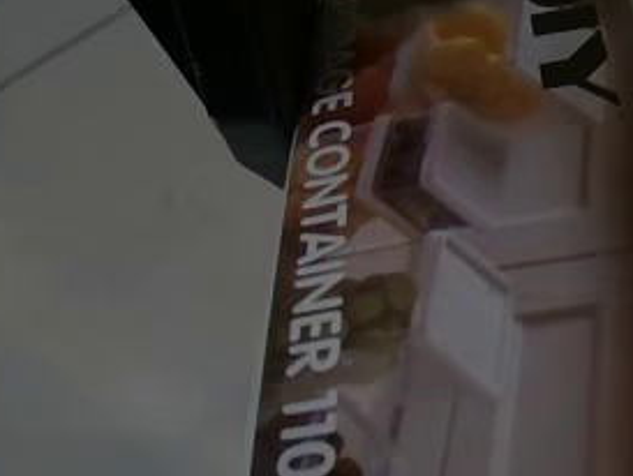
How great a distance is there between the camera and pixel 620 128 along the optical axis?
0.09m

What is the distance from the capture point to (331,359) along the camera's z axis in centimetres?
8.0

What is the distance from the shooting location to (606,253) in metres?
0.09

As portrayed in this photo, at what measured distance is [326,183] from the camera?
0.09 metres

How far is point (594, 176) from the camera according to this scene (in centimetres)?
8.9

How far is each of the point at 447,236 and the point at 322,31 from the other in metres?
0.03

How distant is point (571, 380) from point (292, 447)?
0.081 feet

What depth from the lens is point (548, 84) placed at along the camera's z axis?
0.10 metres

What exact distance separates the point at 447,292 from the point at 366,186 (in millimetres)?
14

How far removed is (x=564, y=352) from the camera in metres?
0.08

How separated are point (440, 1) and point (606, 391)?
0.158 ft

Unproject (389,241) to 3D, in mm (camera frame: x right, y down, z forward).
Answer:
(7, 0, 86)

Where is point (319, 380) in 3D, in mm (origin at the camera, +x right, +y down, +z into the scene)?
(0, 12, 79)

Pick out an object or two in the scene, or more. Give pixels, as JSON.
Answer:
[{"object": "clear plastic container", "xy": [495, 320]}]

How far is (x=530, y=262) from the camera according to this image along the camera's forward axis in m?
0.09
